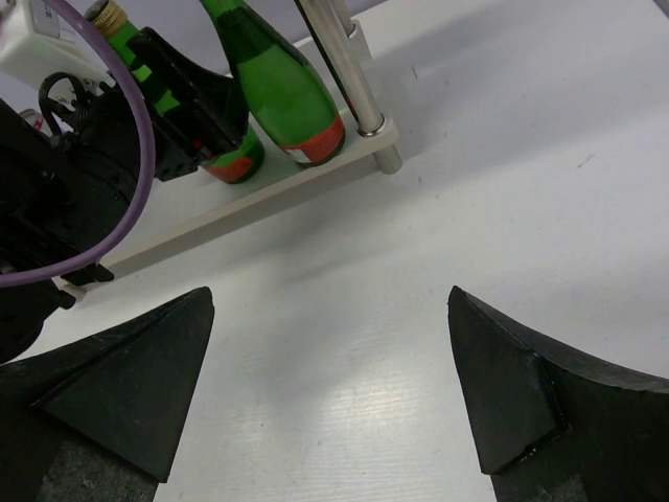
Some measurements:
From the wrist camera, does the green bottle at (291,104) show up left or right of the gripper? left
Is the shelf leg at (324,23) less than 100 mm from where the fingers end? no
depth of the green bottle at (291,104)
(Unit: mm) Just the number. 336
